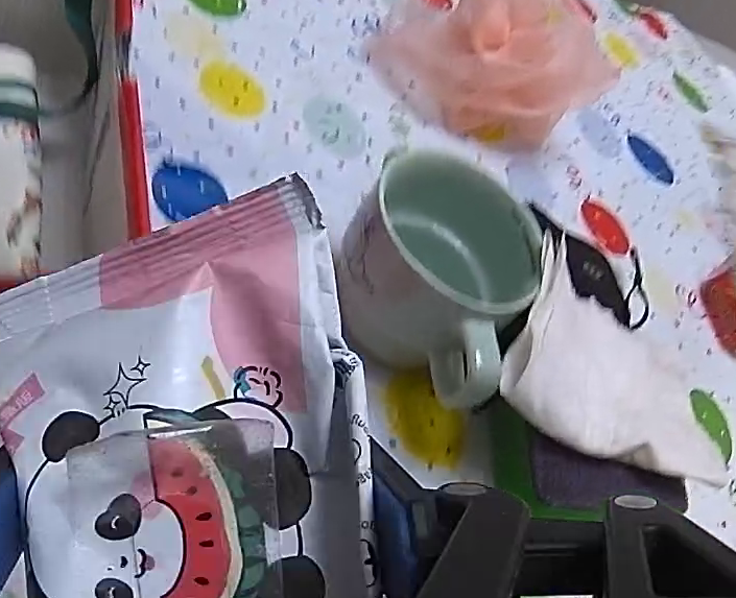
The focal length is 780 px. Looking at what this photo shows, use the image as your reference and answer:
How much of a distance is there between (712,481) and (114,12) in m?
0.353

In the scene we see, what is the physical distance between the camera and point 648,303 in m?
0.490

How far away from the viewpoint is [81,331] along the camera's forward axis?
132 mm

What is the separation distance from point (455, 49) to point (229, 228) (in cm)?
36.9

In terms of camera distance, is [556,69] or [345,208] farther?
[556,69]

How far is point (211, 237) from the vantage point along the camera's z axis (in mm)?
139

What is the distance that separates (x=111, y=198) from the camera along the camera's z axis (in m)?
0.255

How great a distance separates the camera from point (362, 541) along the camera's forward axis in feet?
0.391

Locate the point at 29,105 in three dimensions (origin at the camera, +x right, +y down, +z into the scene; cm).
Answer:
(-15.2, -8.9, 32.6)

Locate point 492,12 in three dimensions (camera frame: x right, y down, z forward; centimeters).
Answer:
(8.2, -17.3, 45.8)

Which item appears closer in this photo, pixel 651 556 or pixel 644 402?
pixel 651 556

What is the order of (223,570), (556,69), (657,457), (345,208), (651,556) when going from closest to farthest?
(651,556) → (223,570) → (657,457) → (345,208) → (556,69)

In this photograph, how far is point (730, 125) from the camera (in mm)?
713

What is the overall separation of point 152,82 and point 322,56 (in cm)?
12.1

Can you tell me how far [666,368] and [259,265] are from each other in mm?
325

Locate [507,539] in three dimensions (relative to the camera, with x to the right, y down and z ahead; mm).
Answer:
(18, 29, 93)

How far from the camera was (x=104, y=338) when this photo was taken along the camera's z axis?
0.131 meters

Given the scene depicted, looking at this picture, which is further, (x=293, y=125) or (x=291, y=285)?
(x=293, y=125)

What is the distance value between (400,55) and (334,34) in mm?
46

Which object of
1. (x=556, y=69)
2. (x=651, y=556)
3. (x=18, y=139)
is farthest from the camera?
(x=556, y=69)

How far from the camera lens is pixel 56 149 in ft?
1.097

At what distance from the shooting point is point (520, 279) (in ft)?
1.150
